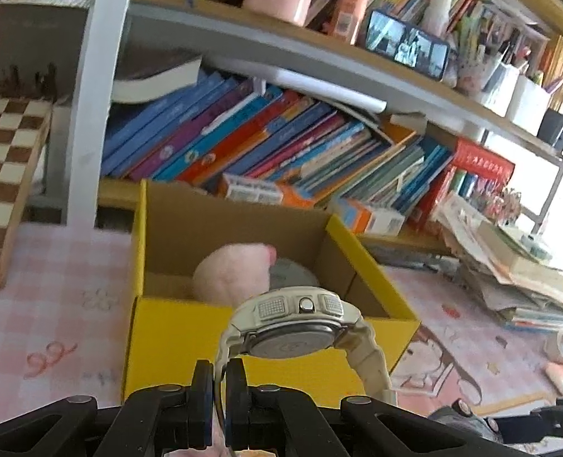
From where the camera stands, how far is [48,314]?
357mm

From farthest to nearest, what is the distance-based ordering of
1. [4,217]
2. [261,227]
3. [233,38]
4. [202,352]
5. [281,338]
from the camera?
[233,38]
[261,227]
[4,217]
[202,352]
[281,338]

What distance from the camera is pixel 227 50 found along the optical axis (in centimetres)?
72.0

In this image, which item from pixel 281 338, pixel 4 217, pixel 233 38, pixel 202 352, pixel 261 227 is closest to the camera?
pixel 281 338

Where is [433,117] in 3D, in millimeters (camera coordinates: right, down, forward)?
(367, -266, 923)

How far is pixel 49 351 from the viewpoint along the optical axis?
317 mm

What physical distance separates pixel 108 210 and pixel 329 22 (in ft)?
1.44

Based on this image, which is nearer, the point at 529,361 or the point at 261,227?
the point at 261,227

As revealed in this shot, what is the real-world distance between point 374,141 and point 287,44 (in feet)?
0.74

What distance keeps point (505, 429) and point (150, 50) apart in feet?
2.48

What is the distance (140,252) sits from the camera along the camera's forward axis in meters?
0.30

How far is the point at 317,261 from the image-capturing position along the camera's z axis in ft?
1.72

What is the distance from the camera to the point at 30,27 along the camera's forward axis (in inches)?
23.63

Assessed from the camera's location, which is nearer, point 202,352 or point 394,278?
point 202,352

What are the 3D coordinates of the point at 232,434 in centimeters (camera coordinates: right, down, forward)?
(-1.0, 4.8, 8.8)

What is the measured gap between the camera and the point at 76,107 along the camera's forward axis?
1.500 feet

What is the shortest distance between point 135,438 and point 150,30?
75.7 centimetres

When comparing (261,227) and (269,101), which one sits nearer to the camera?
(261,227)

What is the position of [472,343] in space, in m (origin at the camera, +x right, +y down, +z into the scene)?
(0.298, 0.167, 0.575)

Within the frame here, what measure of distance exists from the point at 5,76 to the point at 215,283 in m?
0.54

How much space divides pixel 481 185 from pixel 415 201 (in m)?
0.21

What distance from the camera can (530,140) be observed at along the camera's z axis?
2.440ft

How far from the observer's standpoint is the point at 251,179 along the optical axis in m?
0.65
